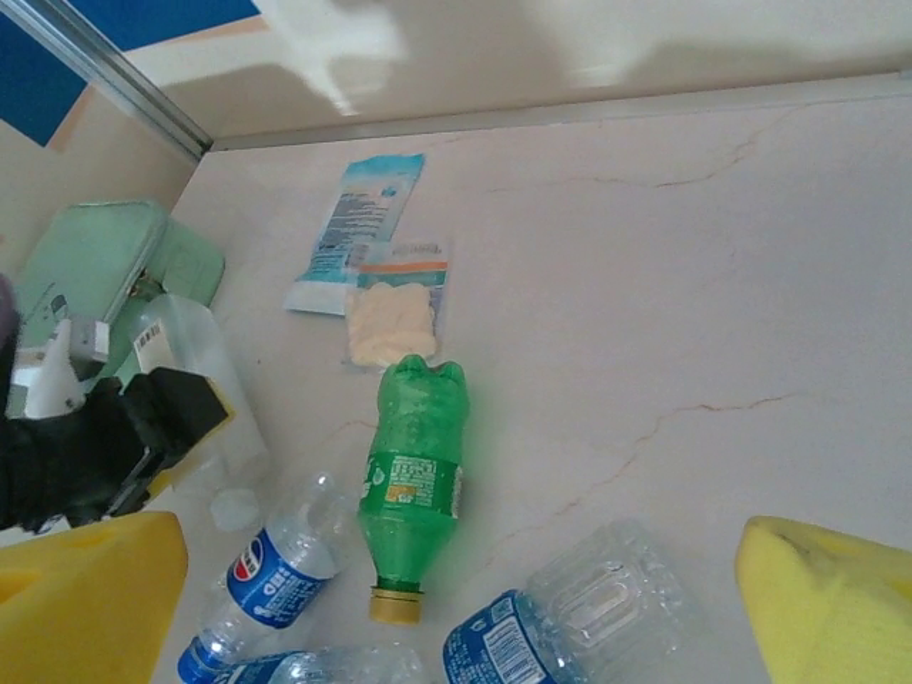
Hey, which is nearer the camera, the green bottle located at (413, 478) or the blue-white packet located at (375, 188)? The green bottle is closer.
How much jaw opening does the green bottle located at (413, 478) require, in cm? That'd be about 5.6 centimeters.
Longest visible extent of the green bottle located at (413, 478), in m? 0.149 meters, roughly.
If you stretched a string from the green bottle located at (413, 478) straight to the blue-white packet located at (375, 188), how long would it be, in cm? About 30.7 centimeters.
